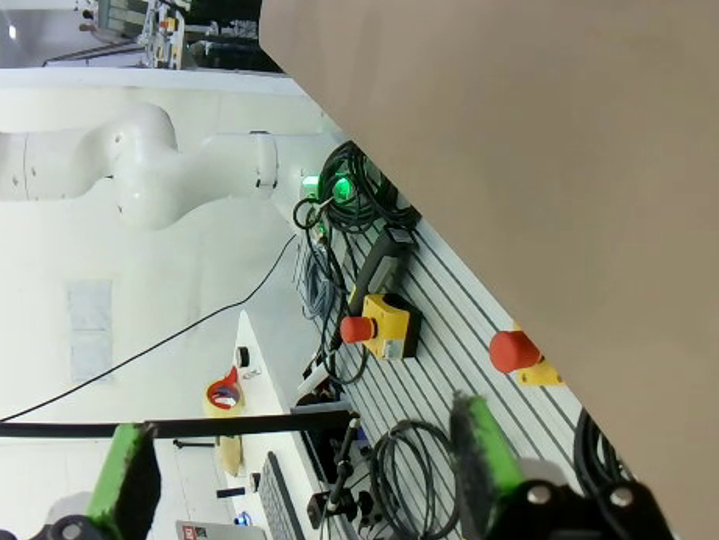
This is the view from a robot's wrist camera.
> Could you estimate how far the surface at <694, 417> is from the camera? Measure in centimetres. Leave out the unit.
29.9
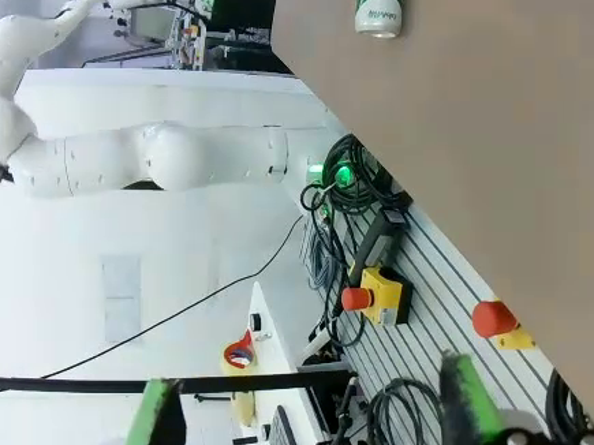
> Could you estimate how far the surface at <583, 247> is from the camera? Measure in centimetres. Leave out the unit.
35.4
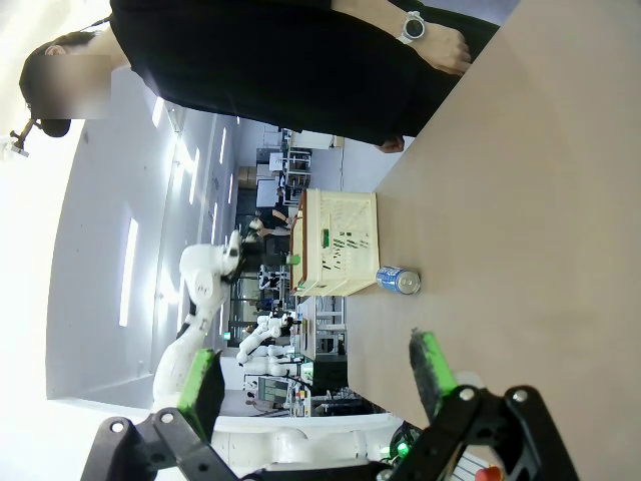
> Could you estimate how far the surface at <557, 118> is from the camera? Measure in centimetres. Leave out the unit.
30.0
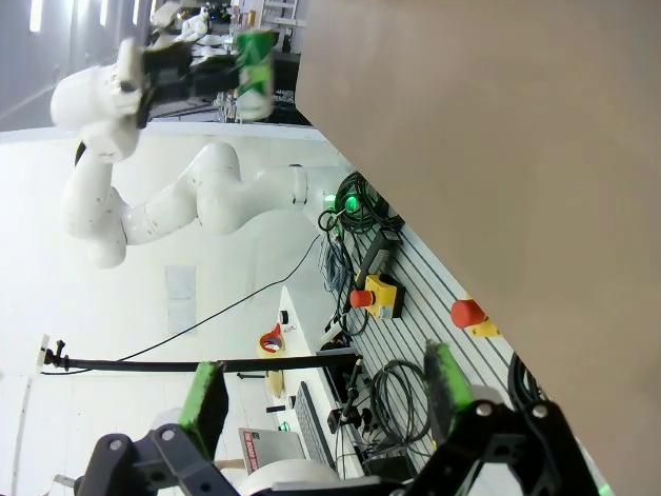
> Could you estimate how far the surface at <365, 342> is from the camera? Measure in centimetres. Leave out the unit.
97.0
